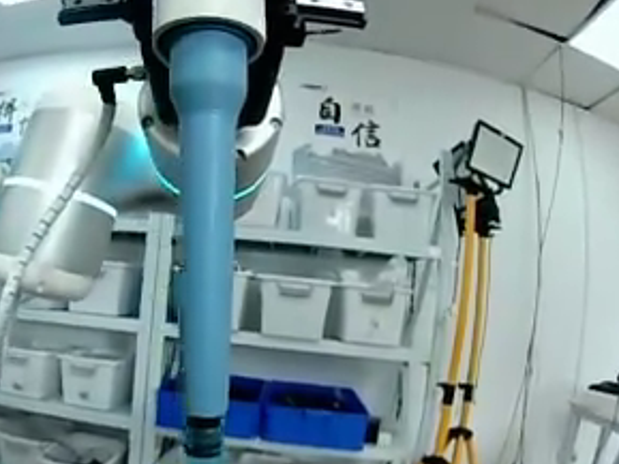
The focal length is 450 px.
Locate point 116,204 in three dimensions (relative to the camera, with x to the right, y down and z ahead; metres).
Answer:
(-0.152, -0.026, 0.340)

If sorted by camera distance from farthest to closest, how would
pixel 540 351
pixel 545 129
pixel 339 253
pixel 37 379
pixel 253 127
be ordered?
pixel 545 129 → pixel 540 351 → pixel 339 253 → pixel 37 379 → pixel 253 127

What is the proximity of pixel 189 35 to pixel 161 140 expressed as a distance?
205mm

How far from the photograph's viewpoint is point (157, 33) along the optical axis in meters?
0.09

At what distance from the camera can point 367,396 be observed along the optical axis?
2.24 metres

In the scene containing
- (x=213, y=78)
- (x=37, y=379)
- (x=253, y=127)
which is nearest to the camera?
(x=213, y=78)

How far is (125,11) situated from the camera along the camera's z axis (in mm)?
177

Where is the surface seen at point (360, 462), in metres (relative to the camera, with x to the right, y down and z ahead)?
(0.309, 1.140, 2.079)

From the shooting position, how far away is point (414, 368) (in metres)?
2.16

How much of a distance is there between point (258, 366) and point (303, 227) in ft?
2.70

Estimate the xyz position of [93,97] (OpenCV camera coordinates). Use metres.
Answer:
(-0.160, -0.113, 0.316)

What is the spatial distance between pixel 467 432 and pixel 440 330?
0.52 meters

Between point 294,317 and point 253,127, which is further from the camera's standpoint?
point 294,317

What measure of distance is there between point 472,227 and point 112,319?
1.50 m

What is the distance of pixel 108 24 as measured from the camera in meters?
2.28

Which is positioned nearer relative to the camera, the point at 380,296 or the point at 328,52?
the point at 380,296

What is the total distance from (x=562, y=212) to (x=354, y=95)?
145.2 centimetres

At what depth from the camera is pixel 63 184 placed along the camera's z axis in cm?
29.5

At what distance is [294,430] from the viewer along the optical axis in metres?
1.60

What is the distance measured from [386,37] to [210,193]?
8.689 ft

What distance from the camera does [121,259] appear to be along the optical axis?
210.9 centimetres

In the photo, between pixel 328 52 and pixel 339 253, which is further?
pixel 328 52

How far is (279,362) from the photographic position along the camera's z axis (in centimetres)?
223.6
